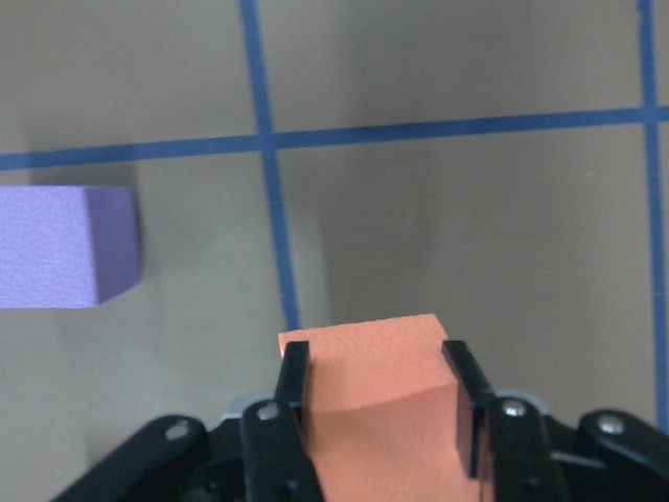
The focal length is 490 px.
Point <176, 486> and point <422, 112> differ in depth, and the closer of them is point <176, 486>.
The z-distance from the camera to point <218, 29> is 28.1 centimetres.
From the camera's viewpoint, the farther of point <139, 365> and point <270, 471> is point <139, 365>.
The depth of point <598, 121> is 30.3 centimetres.
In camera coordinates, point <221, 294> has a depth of 30.1 centimetres.
